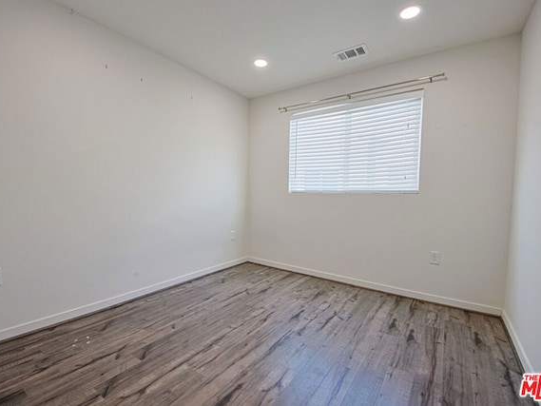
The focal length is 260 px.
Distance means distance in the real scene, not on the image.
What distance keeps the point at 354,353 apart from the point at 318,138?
2509mm

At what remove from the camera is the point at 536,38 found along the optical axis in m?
1.89

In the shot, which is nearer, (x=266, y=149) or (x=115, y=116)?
(x=115, y=116)

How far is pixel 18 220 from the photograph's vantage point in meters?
1.83

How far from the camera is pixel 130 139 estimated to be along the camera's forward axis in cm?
250

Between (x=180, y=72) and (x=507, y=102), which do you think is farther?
(x=180, y=72)

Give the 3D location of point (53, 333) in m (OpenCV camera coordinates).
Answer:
(-1.67, 1.00, 1.91)

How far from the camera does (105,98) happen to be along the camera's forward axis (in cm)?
229

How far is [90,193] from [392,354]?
2.73 meters

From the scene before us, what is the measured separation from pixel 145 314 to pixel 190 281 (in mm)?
849

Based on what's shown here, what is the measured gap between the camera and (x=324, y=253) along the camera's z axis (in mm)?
3402

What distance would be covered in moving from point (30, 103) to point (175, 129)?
1276mm

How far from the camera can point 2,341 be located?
1.75m

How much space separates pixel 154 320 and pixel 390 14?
3.21 m

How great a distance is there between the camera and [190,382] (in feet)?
4.83

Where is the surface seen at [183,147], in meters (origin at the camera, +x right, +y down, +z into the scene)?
(-1.05, -0.66, 3.04)

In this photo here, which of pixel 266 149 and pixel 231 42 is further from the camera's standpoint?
pixel 266 149

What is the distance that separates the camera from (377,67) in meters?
2.94

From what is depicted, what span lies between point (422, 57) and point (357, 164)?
1.24 metres

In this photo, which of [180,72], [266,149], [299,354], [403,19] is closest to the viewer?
[299,354]

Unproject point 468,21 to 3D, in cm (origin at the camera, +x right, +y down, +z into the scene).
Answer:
(162, -149, 217)

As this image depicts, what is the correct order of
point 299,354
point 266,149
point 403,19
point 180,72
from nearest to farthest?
point 299,354 → point 403,19 → point 180,72 → point 266,149

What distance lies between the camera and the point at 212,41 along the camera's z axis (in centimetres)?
247
